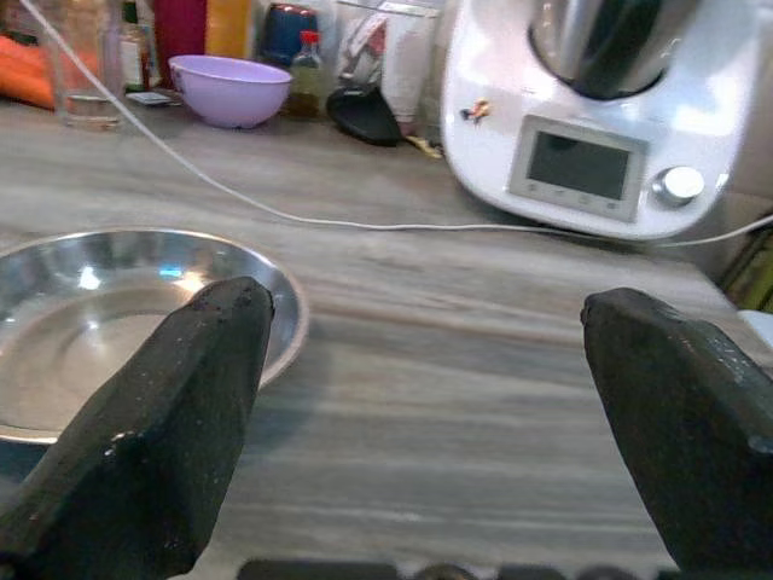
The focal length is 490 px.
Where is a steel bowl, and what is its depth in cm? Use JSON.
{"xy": [87, 295], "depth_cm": 25.2}
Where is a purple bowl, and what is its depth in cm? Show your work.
Position in the image: (232, 91)
Edges: (177, 86), (283, 100)
Size in the image = sqrt((283 - 177)^2 + (100 - 86)^2) = 107 px
Real size: about 11.9 cm
Depth = focal length * real size / size in the image = 490 * 11.9 / 107 = 54.5 cm
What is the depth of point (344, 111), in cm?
63.6
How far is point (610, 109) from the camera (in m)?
0.473
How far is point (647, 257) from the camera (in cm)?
46.5
